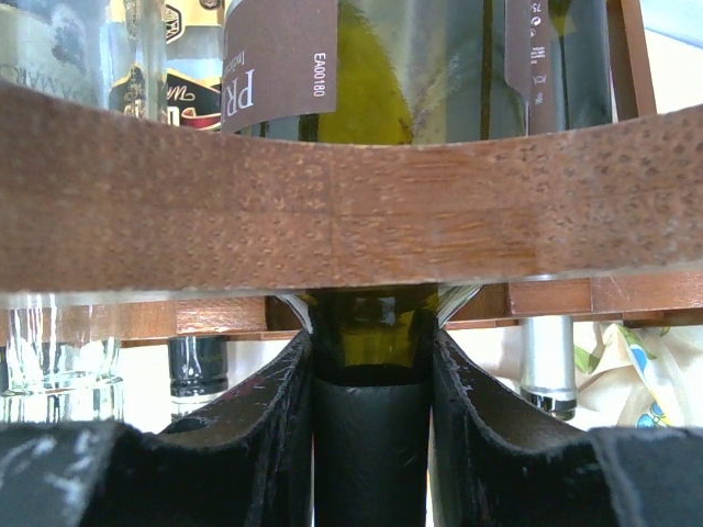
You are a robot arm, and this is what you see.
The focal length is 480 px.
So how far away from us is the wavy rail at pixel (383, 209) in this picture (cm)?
5.1
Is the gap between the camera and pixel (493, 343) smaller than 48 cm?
yes
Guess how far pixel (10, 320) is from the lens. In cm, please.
14.1
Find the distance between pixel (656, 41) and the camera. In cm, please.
31.4
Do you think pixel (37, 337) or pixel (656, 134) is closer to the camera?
pixel (656, 134)
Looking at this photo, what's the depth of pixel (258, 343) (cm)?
28.6
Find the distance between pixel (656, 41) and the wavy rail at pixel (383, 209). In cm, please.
36.8
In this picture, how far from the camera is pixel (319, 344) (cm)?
10.8
